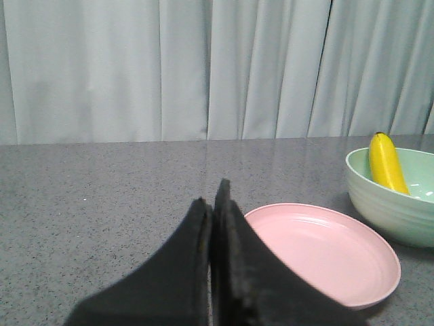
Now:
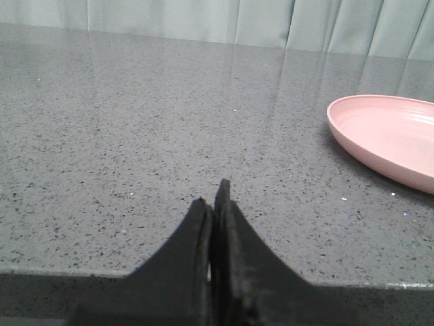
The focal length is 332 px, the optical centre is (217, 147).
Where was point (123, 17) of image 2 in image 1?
[53, 129]
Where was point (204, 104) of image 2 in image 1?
[134, 231]
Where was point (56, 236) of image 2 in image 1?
out of view
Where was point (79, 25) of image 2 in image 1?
[8, 140]
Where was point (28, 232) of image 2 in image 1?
out of view
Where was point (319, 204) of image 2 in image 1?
out of view
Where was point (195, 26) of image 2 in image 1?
[123, 130]
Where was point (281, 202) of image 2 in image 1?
out of view
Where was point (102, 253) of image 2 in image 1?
out of view
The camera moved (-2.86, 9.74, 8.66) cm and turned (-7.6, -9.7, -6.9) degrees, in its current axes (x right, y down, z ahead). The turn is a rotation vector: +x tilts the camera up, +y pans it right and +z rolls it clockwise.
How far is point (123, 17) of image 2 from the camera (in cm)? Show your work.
Match in image 1: (53, 129)
Lens distortion: small
With the camera's turn undone = (53, 129) rotated by (7.6, 9.7, 6.9) degrees = (121, 71)
Disparity in y = 71 - 17 = 54 px
Pixels from centre = 71 - 147 = -76 px
Depth = (focal length * move down - pixels from centre * move ahead) / disparity = (332 * 9.74 - (-76) * 8.66) / 54 = (3233.68 - (-658.16)) / 54 = 3891.84 / 54 = 72.1 cm
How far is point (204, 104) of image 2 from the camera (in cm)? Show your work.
Match in image 1: (134, 231)
Lens distortion: small
With the camera's turn undone = (134, 231) rotated by (7.6, 9.7, 6.9) degrees = (187, 177)
Disparity in y = 177 - 104 = 73 px
Pixels from centre = 177 - 147 = 30 px
Depth = (focal length * move down - pixels from centre * move ahead) / disparity = (332 * 9.74 - 30 * 8.66) / 73 = (3233.68 - 259.8) / 73 = 2973.88 / 73 = 40.7 cm
